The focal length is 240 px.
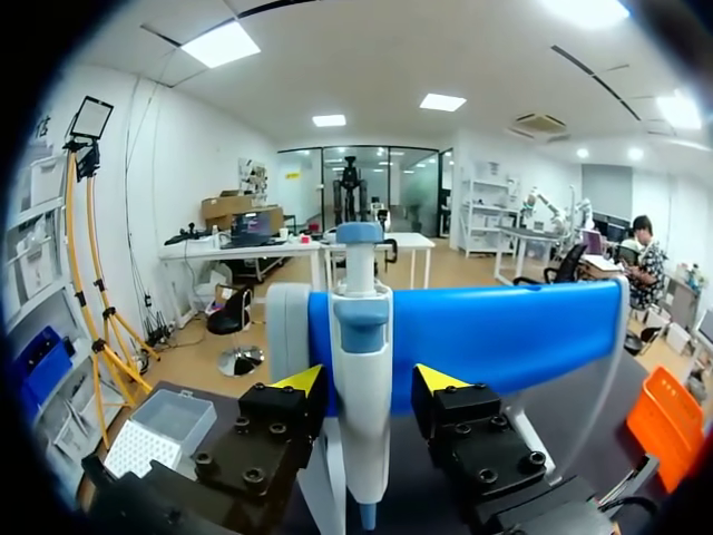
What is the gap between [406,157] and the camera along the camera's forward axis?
5.080 m

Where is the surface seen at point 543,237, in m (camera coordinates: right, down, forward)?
(2.131, -0.505, 2.287)

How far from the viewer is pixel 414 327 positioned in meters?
0.114

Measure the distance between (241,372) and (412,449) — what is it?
150.4 cm

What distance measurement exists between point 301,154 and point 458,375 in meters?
6.043

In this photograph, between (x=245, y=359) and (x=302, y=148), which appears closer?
(x=245, y=359)

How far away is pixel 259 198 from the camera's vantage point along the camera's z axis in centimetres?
414.5

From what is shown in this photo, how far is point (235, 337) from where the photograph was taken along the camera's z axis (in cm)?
172.3

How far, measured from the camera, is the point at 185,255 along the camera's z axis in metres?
1.492

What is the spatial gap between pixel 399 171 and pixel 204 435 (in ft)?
19.021

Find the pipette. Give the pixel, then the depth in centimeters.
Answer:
(362, 334), 8.1 centimeters

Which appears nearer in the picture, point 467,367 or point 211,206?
point 467,367

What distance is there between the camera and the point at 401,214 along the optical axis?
5.567 m

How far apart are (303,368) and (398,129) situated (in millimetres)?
5425

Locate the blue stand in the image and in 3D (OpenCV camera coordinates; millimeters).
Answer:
(501, 334), at (75, 31, 116)

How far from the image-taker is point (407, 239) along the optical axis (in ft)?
5.890

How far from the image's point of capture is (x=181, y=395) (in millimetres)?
268

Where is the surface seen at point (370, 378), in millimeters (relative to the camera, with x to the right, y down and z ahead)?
(1, 37, 83)

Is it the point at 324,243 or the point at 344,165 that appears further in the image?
the point at 344,165
